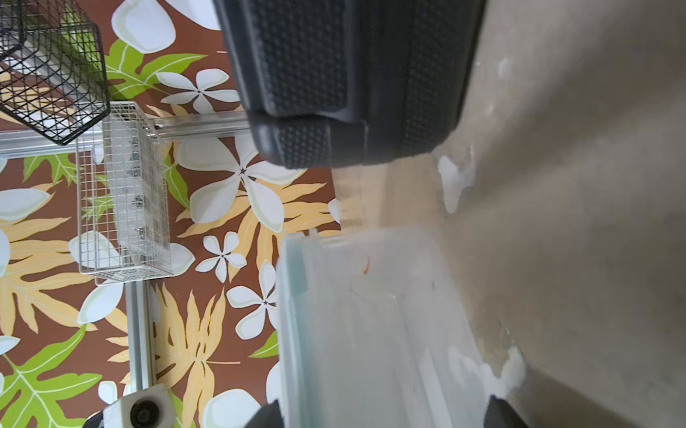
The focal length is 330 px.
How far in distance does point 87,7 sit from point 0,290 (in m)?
0.528

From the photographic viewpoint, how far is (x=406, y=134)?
97 millimetres

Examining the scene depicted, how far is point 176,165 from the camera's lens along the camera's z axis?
2.476 ft

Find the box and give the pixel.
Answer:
(369,323)

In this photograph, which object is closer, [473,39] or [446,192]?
[473,39]

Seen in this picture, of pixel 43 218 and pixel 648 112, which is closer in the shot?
pixel 648 112

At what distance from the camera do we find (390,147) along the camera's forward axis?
99 millimetres

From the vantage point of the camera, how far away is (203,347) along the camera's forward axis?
2.204 ft

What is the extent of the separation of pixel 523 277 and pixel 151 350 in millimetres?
742

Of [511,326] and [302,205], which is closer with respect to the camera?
[511,326]

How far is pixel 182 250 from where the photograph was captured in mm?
714

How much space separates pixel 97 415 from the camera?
0.765ft

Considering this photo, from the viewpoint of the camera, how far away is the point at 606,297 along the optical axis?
0.182 ft

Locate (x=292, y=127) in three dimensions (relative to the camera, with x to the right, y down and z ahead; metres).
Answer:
(-0.013, -0.021, 0.091)

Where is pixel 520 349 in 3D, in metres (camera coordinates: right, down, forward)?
(0.050, 0.036, 0.085)

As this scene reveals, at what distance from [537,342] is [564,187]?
3.9 cm

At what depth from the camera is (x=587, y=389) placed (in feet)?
0.204

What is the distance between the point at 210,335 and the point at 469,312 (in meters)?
0.670
